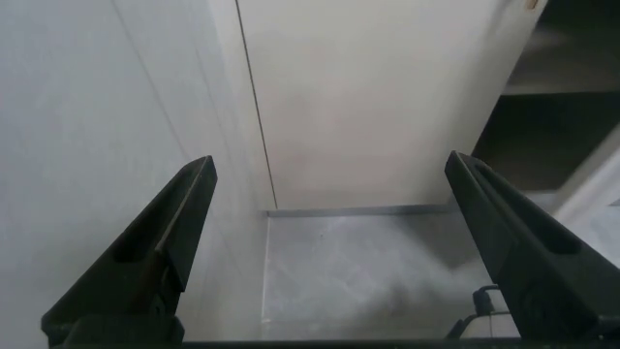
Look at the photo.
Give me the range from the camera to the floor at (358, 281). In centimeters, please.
71.9
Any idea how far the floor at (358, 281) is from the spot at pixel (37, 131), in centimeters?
68.8
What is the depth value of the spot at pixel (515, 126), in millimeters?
567
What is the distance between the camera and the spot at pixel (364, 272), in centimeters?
73.2
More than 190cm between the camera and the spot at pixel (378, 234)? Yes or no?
no
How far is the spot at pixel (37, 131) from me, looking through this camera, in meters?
0.121
